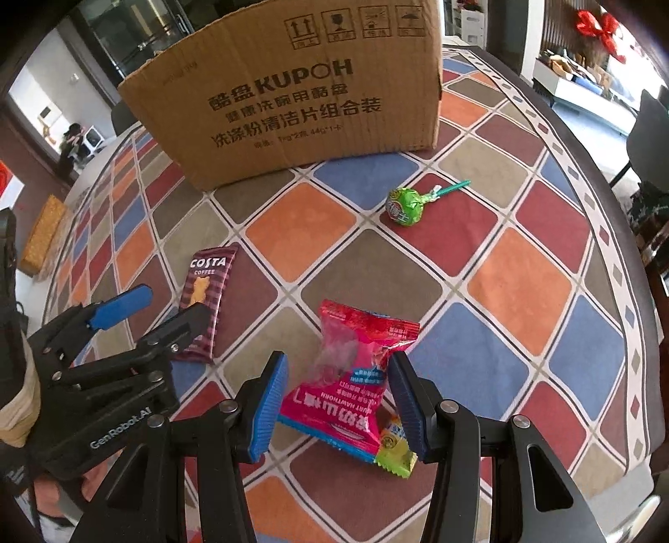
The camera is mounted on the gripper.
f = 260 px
- What depth does the camera see pixel column 441, row 158 at, in millimeters? Use a full sentence.
- Pixel column 441, row 158 lies at roughly 186 mm from the camera.
- What's the camera depth reading for pixel column 517, row 309, in millimeters? Use a full sentence.
- In camera coordinates, pixel column 517, row 309 has a depth of 132 mm.
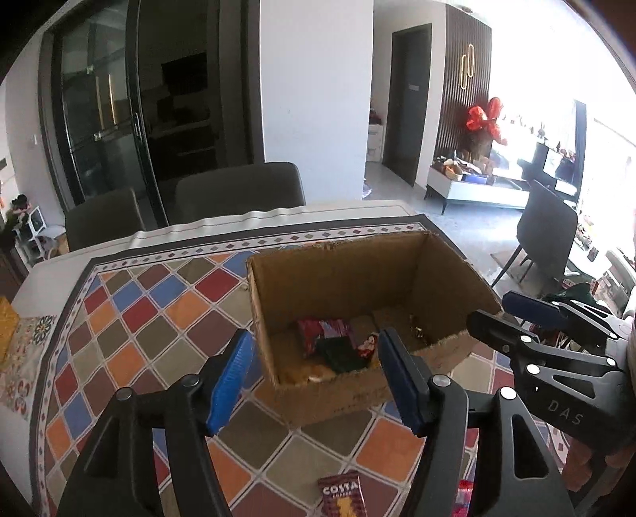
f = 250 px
- What depth does the camera see pixel column 299, row 114 at, in millimeters? Use a full sentence.
- Pixel column 299, row 114 lies at roughly 1097 mm from the camera.
- What's the camera depth reading for pixel column 134, row 109, in millimeters? Use a full sentence.
- In camera coordinates, pixel column 134, row 109 has a depth of 874 mm.
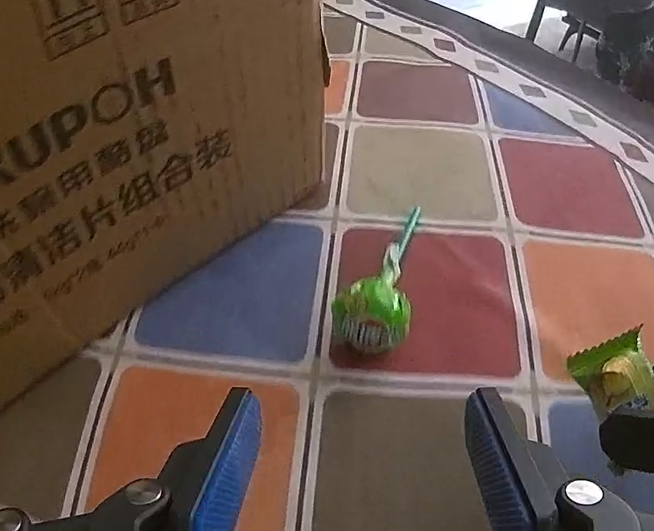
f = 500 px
- What depth does the camera see pixel column 114, row 58 at, in millimeters? Use a full sentence.
- Pixel column 114, row 58 lies at roughly 116 mm from the camera.
- What's the camera depth reading for pixel column 236, row 279, in millimeters? Use a full sentence.
- In camera coordinates, pixel column 236, row 279 has a depth of 193 mm.
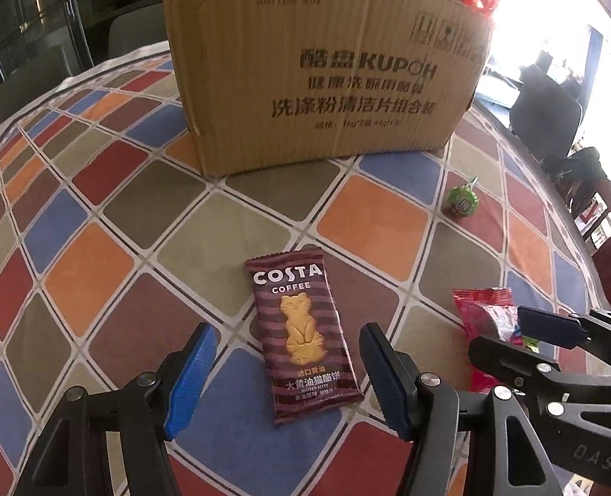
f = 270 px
- What depth does the camera see pixel column 248, row 335 at, in millimeters? Use a full sentence.
- Pixel column 248, row 335 lies at roughly 134 mm from the camera.
- What's the camera depth reading for pixel column 89, row 355, in millimeters? Use a full sentence.
- In camera coordinates, pixel column 89, row 355 has a depth of 112 mm.
